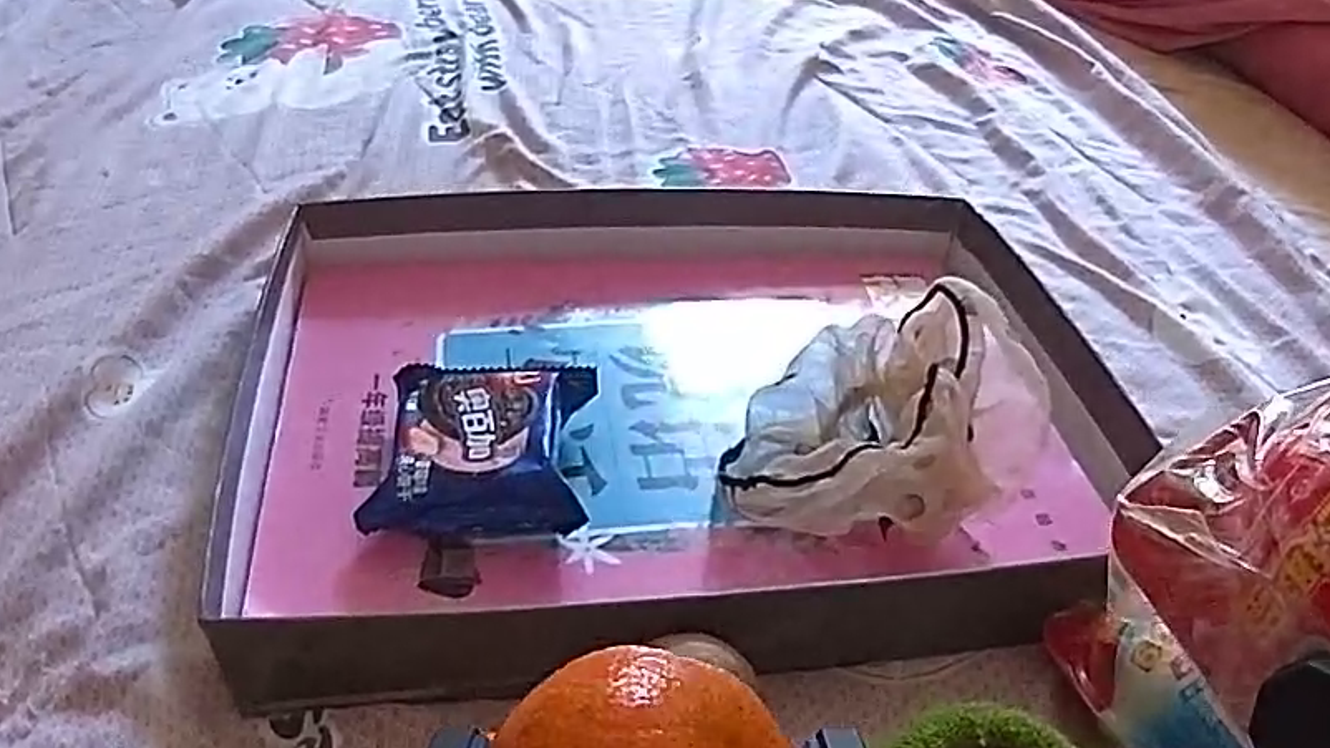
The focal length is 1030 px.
To set a cup down as far from the shallow grey box at 277,584 as possible, which side of the image should it go on, left or right?
Options: right | left
=> right
Which side edge, right or left, could the crumpled white bag at 891,418 reach only after the longer sideways trip?
Options: left | right
=> left
If this image were displayed normally, would the crumpled white bag at 891,418 show up on the left or right half?
Options: left | right
=> right
